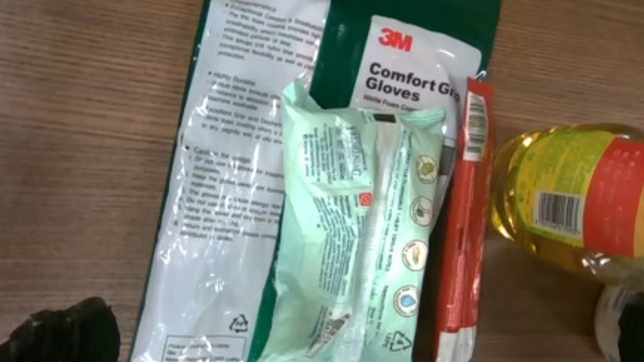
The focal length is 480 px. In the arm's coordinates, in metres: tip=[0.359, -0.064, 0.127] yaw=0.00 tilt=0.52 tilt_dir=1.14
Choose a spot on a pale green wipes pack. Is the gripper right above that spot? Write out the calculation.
Pale green wipes pack: pixel (355, 242)
Going straight down, the gripper lands at: (308, 238)
Gap right in the image ≈ 0.017 m
Gap up in the image ≈ 0.000 m
Image right, in the arm's axes = (cos(yaw), sin(yaw)) = (cos(0.00), sin(0.00)) = (1.000, 0.000)
Image up, in the arm's axes = (-sin(yaw), cos(yaw)) = (0.000, 1.000)
Move = gap right * image right + gap up * image up = 0.017 * (1.000, 0.000) + 0.000 * (0.000, 1.000) = (0.017, 0.000) m
Target = tip + move = (0.359, -0.064) + (0.017, 0.000) = (0.376, -0.064) m
Distance to move = sqrt(0.017^2 + 0.000^2) = 0.017 m
Lined up (within 0.02 m)? 0.017 < 0.02, so yes
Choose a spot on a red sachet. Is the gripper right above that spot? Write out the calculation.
Red sachet: pixel (465, 227)
Going straight down, the gripper lands at: (308, 238)
Gap right in the image ≈ 0.077 m
Gap up in the image ≈ 0.000 m
Image right, in the arm's axes = (cos(yaw), sin(yaw)) = (cos(0.00), sin(0.00)) = (1.000, 0.000)
Image up, in the arm's axes = (-sin(yaw), cos(yaw)) = (0.000, 1.000)
Move = gap right * image right + gap up * image up = 0.077 * (1.000, 0.000) + 0.000 * (0.000, 1.000) = (0.077, 0.000) m
Target = tip + move = (0.359, -0.064) + (0.077, 0.000) = (0.436, -0.064) m
Distance to move = sqrt(0.077^2 + 0.000^2) = 0.077 m
Lined up (within 0.02 m)? 0.077 >= 0.02, so no
